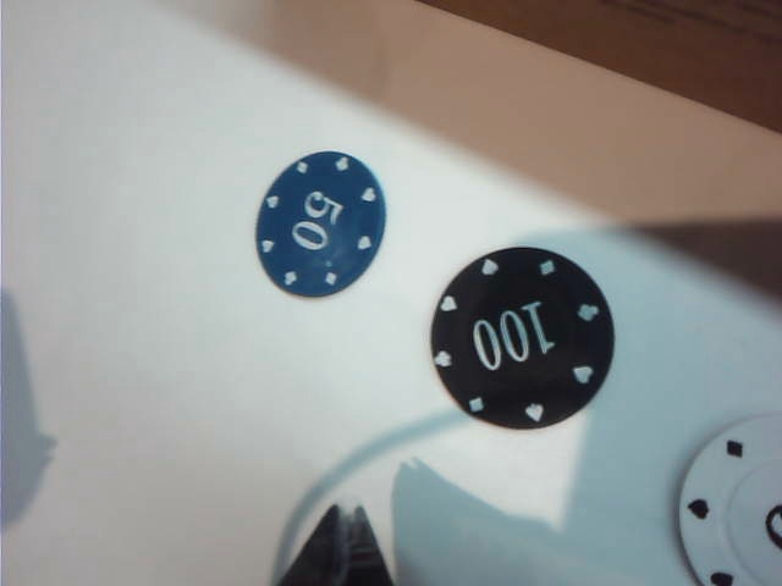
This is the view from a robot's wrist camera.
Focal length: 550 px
[request] If a push sent the blue chip located at column 321, row 219 sliding toward the black chip located at column 522, row 329, which direction would it head from the camera's viewpoint, left or right? Format: JSON
[reply] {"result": "right"}
[request] With the origin at the black chip located at column 522, row 329 and x increasing to the left in the image, is the blue chip located at column 321, row 219's x coordinate negative or positive? Format: JSON
[reply] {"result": "positive"}
